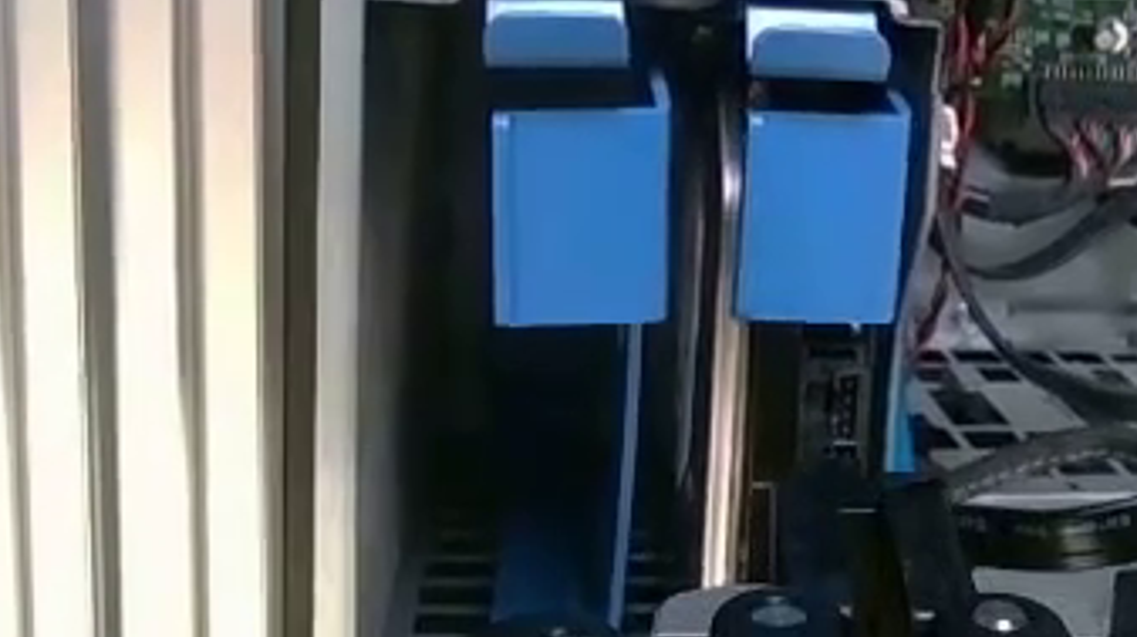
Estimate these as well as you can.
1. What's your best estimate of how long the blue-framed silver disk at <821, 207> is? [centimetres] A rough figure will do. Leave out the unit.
4
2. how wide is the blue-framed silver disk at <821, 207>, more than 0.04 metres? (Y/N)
N
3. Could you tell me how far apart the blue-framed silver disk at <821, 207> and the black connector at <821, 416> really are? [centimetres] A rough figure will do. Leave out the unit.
3
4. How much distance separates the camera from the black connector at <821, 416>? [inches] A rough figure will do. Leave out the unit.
7
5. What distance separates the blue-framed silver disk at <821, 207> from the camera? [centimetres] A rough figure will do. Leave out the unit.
16
